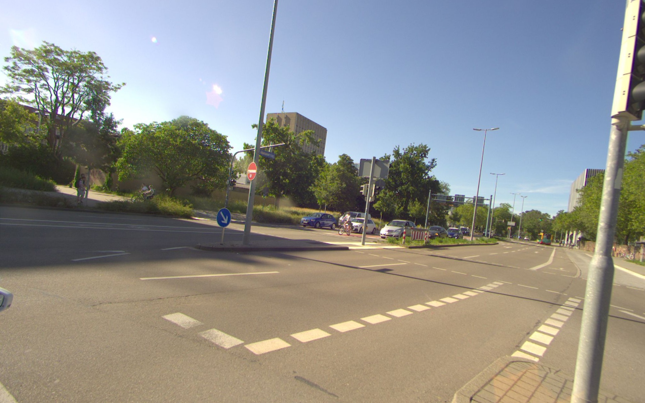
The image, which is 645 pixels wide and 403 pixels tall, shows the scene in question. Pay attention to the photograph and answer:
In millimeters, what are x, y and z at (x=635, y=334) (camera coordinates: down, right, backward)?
(2289, 5960, -6345)

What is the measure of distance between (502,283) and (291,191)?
105ft

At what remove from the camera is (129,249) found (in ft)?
28.1

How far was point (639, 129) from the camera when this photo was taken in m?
2.58

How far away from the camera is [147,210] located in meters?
21.4

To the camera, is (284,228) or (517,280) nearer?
(517,280)

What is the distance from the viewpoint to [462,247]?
25.8 meters

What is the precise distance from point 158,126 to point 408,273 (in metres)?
26.9

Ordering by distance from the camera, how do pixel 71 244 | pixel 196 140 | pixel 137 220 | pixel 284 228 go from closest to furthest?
pixel 71 244, pixel 137 220, pixel 284 228, pixel 196 140

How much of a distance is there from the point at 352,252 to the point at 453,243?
15.7m

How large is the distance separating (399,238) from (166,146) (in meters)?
22.0

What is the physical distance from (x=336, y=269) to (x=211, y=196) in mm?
33187

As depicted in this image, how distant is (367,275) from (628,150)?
677cm

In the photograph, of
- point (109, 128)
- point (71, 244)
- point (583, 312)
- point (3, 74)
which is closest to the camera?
point (583, 312)

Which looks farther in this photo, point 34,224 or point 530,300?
point 34,224

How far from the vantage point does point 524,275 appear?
13.1m

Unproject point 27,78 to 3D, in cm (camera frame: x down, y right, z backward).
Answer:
(-1634, -3817, -4267)

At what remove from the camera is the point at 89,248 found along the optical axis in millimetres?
8034

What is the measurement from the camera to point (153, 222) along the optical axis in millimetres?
17821

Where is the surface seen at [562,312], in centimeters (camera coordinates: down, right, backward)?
(215, 525, -729)

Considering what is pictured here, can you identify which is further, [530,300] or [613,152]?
[530,300]

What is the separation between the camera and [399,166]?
255 feet

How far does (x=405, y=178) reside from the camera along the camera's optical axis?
73.1 metres
